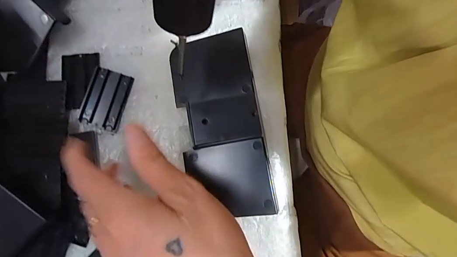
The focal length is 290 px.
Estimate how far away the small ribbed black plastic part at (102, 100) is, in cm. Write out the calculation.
Endpoints: (115, 71), (96, 128)
Actual size: about 5.6 cm
Size in the image = sqrt((115 - 96)^2 + (128 - 71)^2) = 60 px
Distance = focal length * actual size / size in the image = 290 * 5.6 / 60 = 27.1 cm
